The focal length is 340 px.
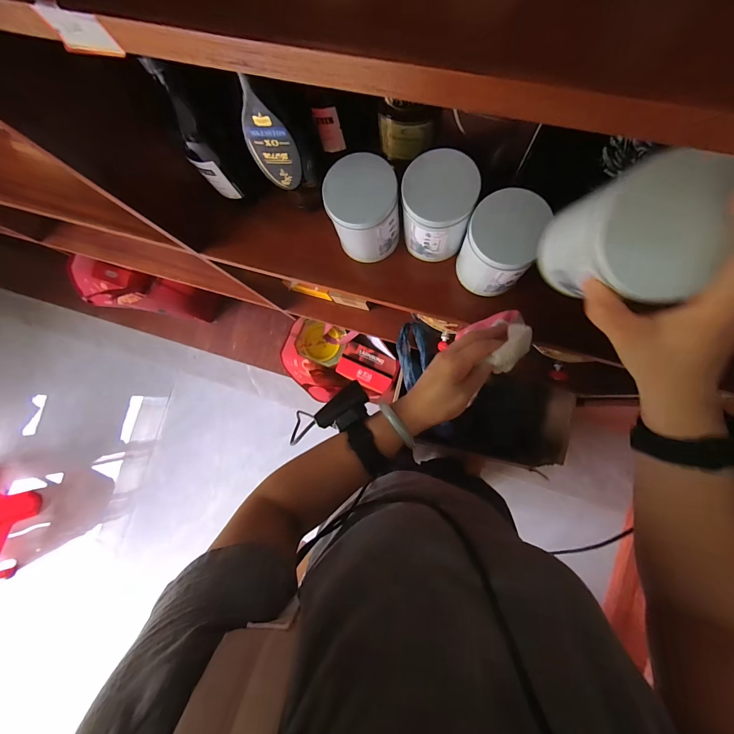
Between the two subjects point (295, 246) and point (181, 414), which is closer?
point (295, 246)

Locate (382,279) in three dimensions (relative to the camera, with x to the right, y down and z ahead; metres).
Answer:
(0.029, -0.165, 0.630)

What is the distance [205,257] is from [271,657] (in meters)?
0.595

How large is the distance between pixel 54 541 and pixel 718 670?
7.011 feet

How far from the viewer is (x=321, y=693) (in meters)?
0.164

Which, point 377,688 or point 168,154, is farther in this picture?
point 168,154

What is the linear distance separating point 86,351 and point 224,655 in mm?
1784

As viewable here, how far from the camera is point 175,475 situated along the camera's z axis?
1401 millimetres

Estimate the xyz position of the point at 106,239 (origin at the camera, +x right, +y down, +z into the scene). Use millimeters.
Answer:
(-818, -399, 1055)

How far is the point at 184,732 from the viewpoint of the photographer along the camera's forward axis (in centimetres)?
15.0

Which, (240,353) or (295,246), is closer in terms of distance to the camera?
(295,246)

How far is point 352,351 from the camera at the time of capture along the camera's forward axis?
108.1cm

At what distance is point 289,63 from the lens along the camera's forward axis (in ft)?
0.535

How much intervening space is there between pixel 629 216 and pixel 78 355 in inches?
76.83

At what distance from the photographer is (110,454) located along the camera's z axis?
6.192ft

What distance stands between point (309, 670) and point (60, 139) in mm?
527

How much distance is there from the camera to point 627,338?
0.263m

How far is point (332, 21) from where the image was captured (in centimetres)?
31.7

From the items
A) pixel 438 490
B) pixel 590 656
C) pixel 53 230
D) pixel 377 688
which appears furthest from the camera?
pixel 53 230

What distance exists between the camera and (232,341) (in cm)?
137.1

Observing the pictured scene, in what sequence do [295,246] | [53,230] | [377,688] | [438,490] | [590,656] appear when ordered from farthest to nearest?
[53,230] → [295,246] → [438,490] → [590,656] → [377,688]

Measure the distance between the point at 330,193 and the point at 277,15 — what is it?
0.540 feet

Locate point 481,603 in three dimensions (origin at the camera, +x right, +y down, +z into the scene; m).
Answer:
(0.076, 0.156, 0.222)
